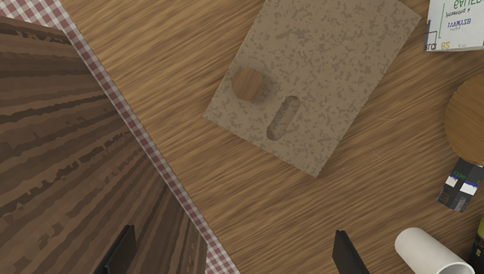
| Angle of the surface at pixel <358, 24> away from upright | 90° |
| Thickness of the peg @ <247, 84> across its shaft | 30mm |
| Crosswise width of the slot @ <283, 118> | 17mm |
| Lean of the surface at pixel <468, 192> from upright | 90° |
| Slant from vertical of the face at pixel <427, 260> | 2° |
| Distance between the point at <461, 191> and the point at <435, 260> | 79mm |
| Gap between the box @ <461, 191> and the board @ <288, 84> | 134mm |
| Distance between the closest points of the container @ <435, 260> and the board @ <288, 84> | 133mm |
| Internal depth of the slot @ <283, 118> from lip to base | 4mm |
